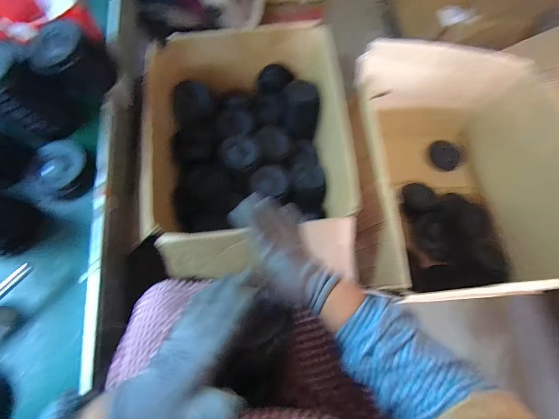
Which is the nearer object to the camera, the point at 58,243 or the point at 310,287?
the point at 310,287

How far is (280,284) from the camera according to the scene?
1.100 feet

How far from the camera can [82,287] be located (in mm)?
488

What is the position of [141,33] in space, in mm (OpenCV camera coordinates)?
(-574, -730, 1129)

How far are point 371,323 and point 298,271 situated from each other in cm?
10.2

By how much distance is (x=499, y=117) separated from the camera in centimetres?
84.3

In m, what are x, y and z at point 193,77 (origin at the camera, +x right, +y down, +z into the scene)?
(-0.268, -0.410, 0.844)

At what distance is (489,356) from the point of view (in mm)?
1089

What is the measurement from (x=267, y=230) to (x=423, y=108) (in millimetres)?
933

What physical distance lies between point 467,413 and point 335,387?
161 millimetres

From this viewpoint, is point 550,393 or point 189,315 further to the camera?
point 550,393

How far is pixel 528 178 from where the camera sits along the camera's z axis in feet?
2.61

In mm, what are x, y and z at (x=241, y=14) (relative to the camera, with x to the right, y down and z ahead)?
(-165, -843, 1173)

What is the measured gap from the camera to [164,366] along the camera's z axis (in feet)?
0.86

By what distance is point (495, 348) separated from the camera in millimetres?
1100

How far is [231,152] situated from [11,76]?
47.5 cm

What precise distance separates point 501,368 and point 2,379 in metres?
1.52

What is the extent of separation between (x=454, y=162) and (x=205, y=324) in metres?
1.06

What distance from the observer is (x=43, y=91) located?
1.811 ft

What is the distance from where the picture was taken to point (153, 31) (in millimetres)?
1171

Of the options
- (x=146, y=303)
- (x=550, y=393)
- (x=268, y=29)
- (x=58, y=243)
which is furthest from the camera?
(x=550, y=393)

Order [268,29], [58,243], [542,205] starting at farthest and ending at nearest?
[268,29] > [542,205] > [58,243]
